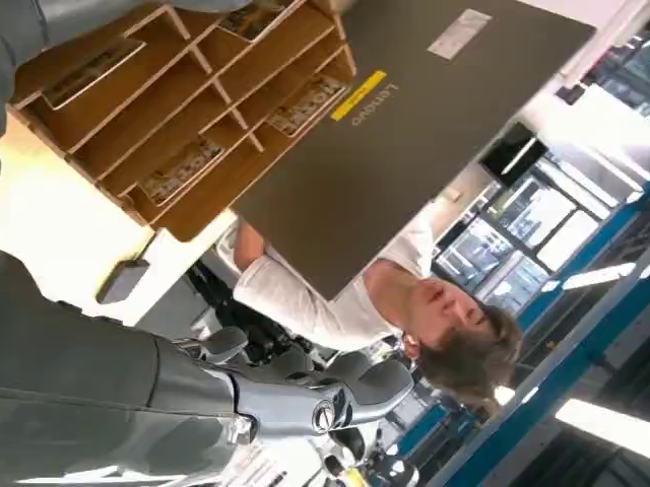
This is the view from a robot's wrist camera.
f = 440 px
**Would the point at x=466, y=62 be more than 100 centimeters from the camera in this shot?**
nope

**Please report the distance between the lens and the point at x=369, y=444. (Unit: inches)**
77.7 inches, roughly.

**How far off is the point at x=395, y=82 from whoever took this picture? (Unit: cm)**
Close to 46.5 centimeters.

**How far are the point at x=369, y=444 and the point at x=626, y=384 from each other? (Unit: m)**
Looks like 2.389 meters.

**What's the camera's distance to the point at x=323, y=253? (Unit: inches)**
Close to 16.0 inches.

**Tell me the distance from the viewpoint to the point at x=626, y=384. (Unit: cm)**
Looks like 330.2 centimeters.

